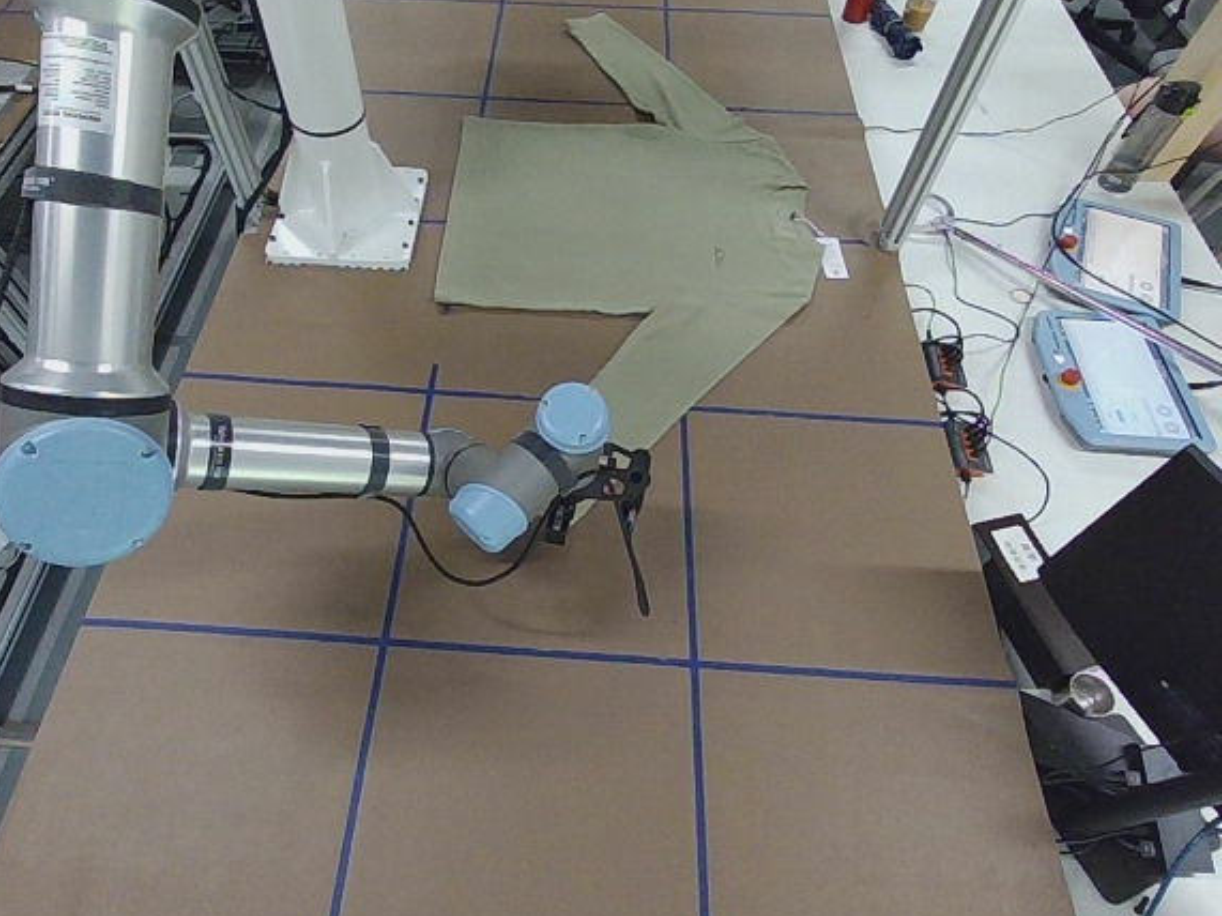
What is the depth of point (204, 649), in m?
1.013
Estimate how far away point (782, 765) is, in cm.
93.5
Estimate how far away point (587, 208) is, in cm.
150.1
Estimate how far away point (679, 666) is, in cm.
100.2
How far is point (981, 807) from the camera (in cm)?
91.0
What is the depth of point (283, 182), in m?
1.411
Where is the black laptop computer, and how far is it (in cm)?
(1146, 576), 85.8 cm
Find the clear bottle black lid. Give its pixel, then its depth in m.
(1148, 127), 1.639 m
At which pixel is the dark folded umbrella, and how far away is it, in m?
(884, 18), 2.036 m
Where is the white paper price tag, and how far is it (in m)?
(833, 262), 1.422 m
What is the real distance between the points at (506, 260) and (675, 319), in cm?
32.4
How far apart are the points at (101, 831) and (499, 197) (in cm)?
116.3
